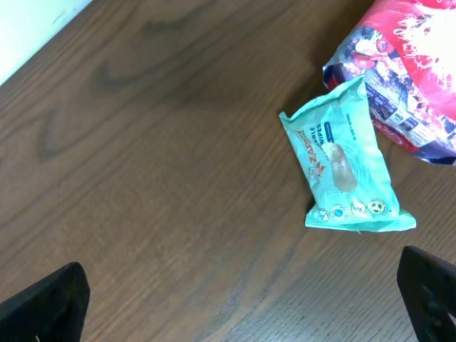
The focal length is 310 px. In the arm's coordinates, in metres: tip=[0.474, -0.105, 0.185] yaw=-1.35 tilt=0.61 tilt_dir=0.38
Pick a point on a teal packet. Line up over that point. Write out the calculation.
Teal packet: at (330, 127)
Going straight down, the gripper lands at: (257, 243)
Gap right in the picture ≈ 0.061 m
Gap up in the picture ≈ 0.095 m
Picture right, in the arm's axes = (cos(yaw), sin(yaw)) = (cos(-1.35), sin(-1.35)) = (0.219, -0.976)
Picture up, in the arm's axes = (-sin(yaw), cos(yaw)) = (0.976, 0.219)
Move = gap right × picture right + gap up × picture up = 0.061 × (0.219, -0.976) + 0.095 × (0.976, 0.219) = (0.106, -0.039) m
New position = tip + move = (0.474, -0.105) + (0.106, -0.039) = (0.580, -0.144) m
Distance to move = √(0.106² + (-0.039)²) = 0.113 m
Already lined up (within 0.02 m)? 0.113 ≥ 0.02, so no
